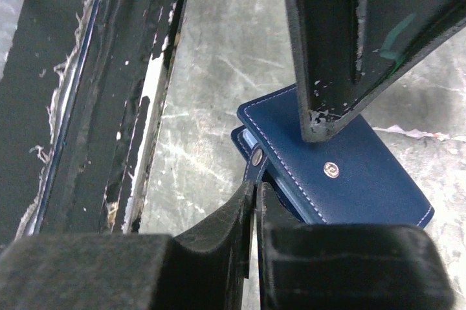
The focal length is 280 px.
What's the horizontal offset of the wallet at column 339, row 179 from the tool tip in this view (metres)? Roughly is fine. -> right by 0.04
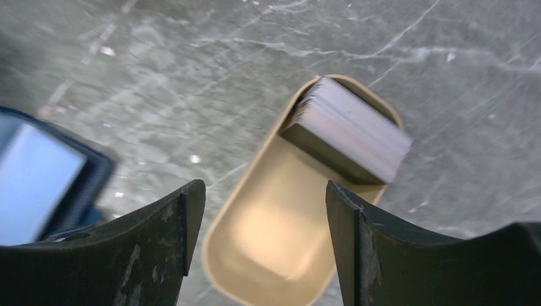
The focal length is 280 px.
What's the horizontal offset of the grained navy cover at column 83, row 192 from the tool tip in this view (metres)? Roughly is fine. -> left by 0.15
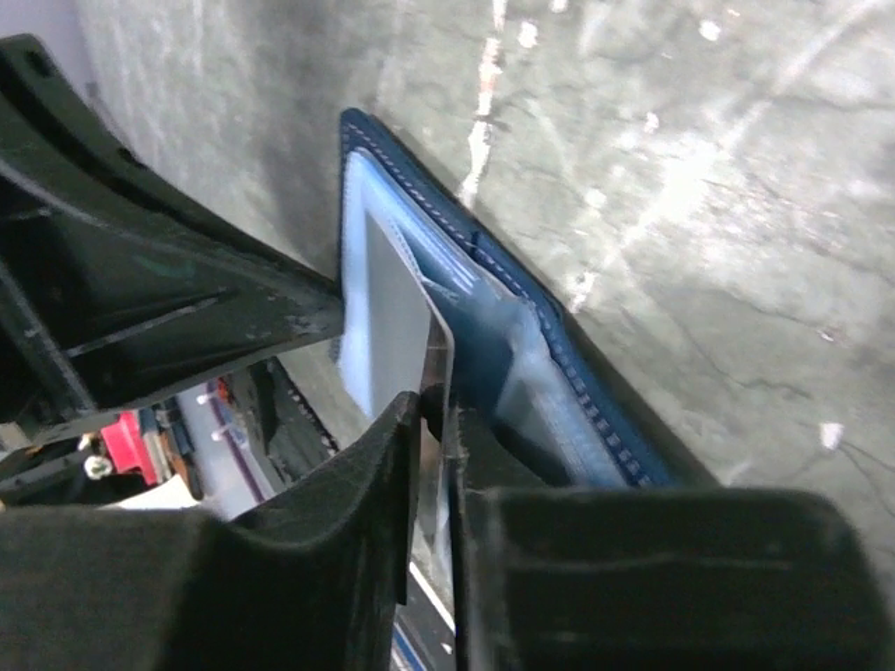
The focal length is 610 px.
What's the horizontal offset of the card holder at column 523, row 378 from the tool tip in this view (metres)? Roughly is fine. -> right by 0.02
